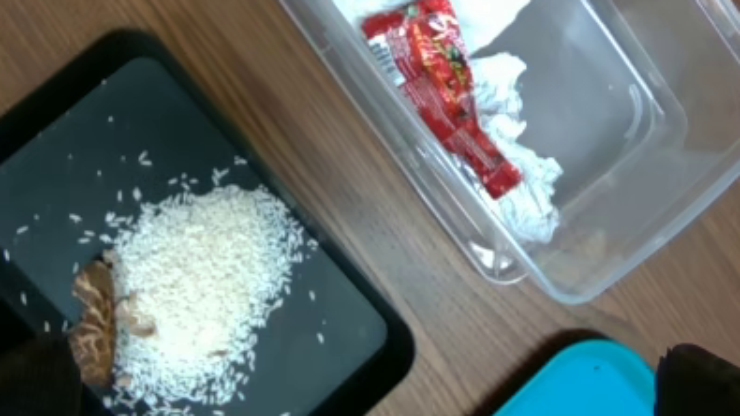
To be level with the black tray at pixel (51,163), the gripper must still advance 26 cm.
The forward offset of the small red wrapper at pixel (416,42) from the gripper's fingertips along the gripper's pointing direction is 30 cm.
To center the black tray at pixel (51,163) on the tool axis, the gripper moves 20 cm to the left and 10 cm down.
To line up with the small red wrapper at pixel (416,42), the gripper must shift right.
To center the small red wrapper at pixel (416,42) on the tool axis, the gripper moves 3 cm to the right and 3 cm down.
